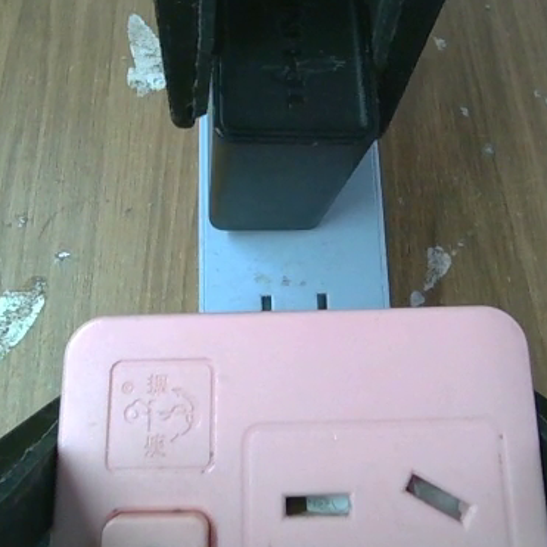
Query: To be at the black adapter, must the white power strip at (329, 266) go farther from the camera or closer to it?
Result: closer
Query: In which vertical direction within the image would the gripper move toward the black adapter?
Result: up
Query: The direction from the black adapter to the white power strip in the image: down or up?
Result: down
